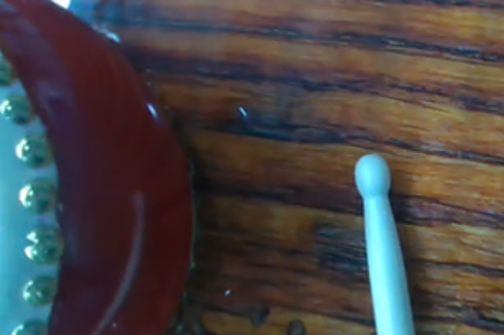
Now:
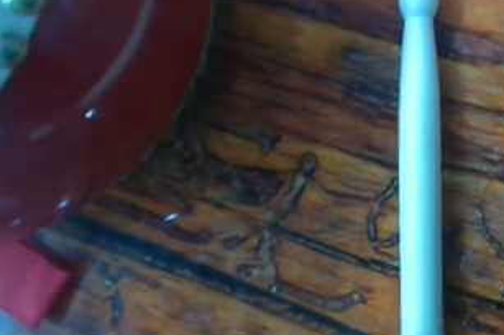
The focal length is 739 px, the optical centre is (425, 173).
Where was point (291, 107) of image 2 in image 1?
[274, 282]
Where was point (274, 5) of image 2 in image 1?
[247, 195]
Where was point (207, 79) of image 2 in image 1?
[197, 267]
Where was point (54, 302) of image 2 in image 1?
out of view
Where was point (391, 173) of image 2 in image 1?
[370, 329]
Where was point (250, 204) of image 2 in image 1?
out of view
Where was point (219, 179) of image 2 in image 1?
out of view
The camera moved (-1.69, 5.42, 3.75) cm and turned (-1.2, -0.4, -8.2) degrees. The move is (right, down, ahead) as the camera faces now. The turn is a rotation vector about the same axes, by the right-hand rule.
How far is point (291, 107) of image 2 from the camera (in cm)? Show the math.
Same point in image 1: (274, 282)
Lens distortion: small
Without the rotation = (274, 282) rotated by (1.2, 0.4, 8.2) degrees = (267, 244)
Shift in y = 244 - 107 = 137 px
Pixels from centre = 244 - 173 = 71 px
Depth = (focal length * move down - pixels from centre * move ahead) / shift = (739 * 5.42 - 71 * 3.75) / 137 = (4005.38 - 266.25) / 137 = 3739.13 / 137 = 27.3 cm
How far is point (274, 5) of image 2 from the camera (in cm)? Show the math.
Same point in image 1: (247, 195)
Lens distortion: small
Without the rotation = (247, 195) rotated by (1.2, 0.4, 8.2) degrees = (252, 154)
Shift in y = 154 - 5 = 149 px
Pixels from centre = 154 - 173 = -19 px
Depth = (focal length * move down - pixels from centre * move ahead) / shift = (739 * 5.42 - (-19) * 3.75) / 149 = (4005.38 - (-71.25)) / 149 = 4076.63 / 149 = 27.4 cm
